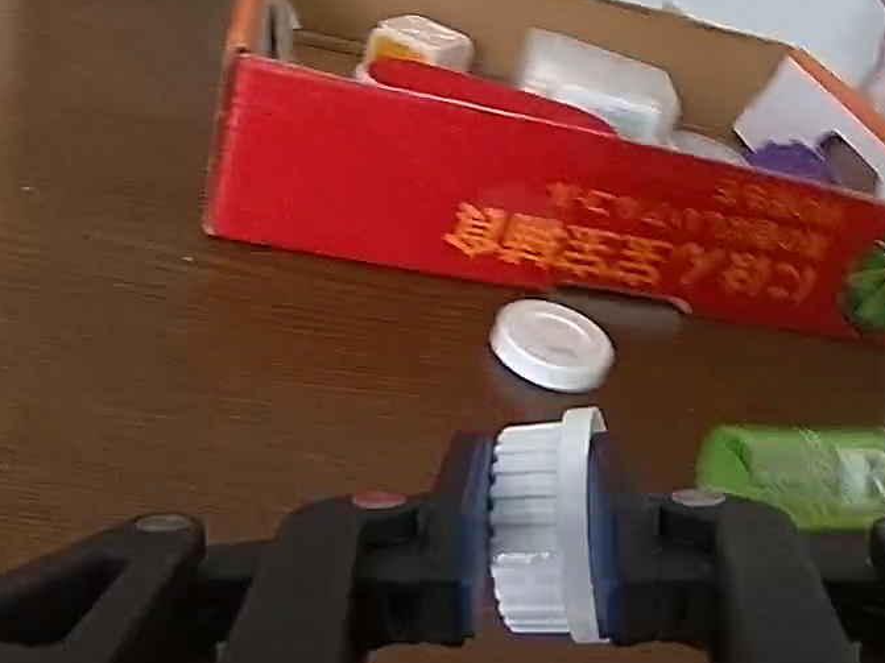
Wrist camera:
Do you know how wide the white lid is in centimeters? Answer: about 4.3 cm
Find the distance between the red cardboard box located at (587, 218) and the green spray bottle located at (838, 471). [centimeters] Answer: about 13.4 cm
